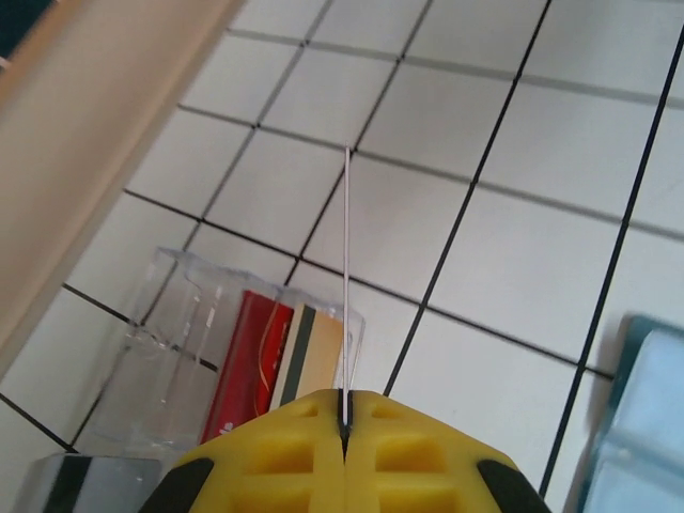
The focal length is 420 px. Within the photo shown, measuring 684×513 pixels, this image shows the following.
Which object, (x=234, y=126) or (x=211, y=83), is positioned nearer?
(x=234, y=126)

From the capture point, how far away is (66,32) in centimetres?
34.6

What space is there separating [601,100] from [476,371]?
0.718 ft

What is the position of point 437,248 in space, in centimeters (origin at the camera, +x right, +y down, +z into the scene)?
(6.9, -0.7, 29.7)

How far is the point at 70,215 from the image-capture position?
0.394 metres

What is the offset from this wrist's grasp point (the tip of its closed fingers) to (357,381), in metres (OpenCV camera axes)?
(0.010, 0.046, 0.185)

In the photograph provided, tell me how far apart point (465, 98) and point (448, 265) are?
0.143 metres

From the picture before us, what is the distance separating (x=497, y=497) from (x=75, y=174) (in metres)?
0.440

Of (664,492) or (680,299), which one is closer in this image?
(664,492)

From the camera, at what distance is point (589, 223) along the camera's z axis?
277 mm

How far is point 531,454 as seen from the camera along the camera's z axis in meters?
0.239

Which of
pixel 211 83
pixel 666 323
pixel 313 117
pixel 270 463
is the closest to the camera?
pixel 270 463

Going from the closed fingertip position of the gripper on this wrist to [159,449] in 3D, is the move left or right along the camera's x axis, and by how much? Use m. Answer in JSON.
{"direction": "left", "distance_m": 0.097}

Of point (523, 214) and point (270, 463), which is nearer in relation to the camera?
point (270, 463)

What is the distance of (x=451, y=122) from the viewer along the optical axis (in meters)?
0.332

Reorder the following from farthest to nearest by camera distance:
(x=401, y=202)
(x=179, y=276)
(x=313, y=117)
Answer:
(x=313, y=117), (x=179, y=276), (x=401, y=202)

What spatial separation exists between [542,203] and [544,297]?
0.221 ft

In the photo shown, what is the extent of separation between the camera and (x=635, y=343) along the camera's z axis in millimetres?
238

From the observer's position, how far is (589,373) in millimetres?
246

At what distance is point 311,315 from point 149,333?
0.152 metres

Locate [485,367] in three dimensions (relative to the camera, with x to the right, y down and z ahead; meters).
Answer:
(0.091, 0.067, 0.262)

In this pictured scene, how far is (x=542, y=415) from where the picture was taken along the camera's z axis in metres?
0.244

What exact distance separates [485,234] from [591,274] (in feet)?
0.228

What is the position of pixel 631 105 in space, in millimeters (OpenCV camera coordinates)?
(209, -110, 300)

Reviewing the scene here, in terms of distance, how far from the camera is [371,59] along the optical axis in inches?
14.82

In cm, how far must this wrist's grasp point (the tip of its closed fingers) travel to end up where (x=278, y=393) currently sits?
15.3

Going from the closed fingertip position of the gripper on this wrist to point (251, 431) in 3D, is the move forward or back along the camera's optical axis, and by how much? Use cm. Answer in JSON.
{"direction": "back", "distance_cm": 2.2}
